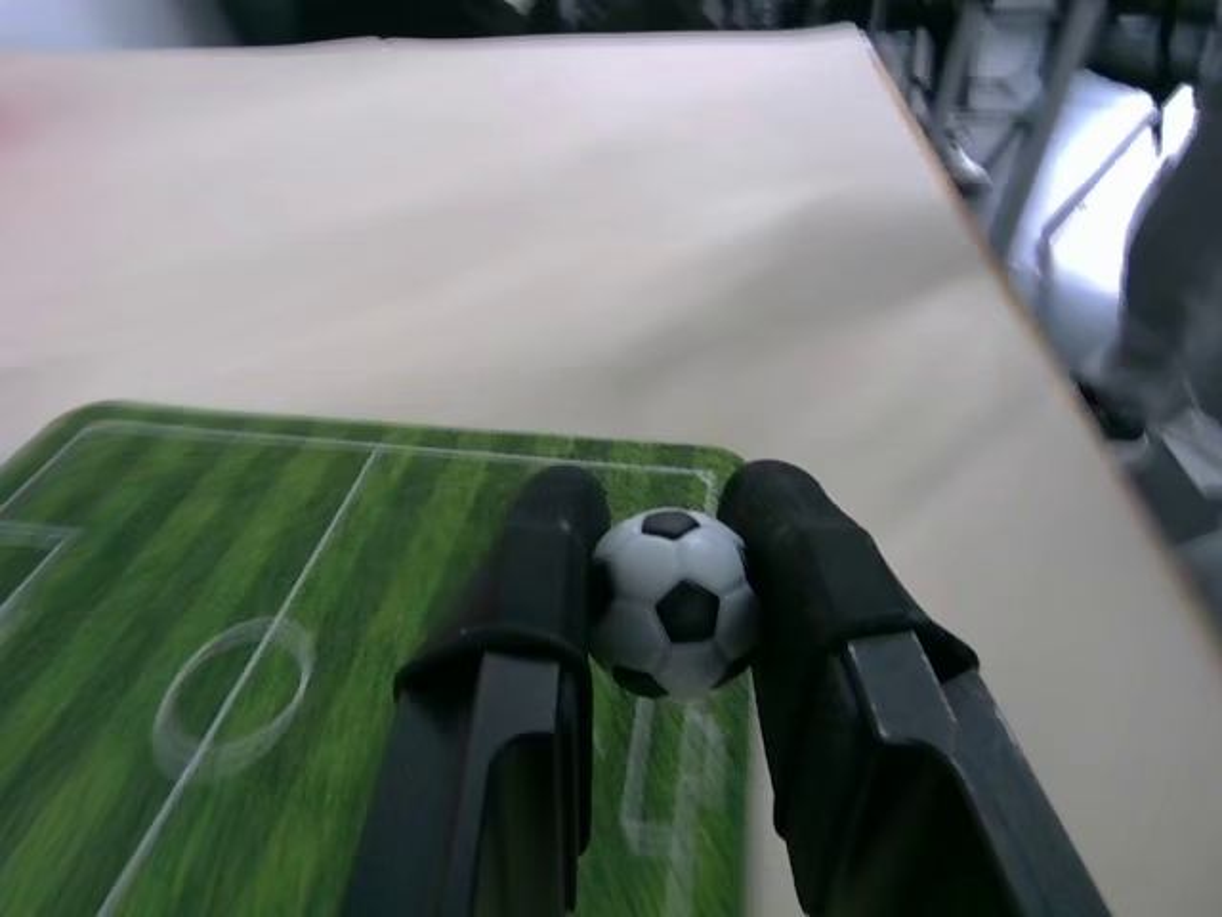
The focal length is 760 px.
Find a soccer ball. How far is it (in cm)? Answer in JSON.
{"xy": [673, 602], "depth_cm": 7.9}
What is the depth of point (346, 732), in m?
0.168
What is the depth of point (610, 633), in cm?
8.2
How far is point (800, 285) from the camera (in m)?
0.311
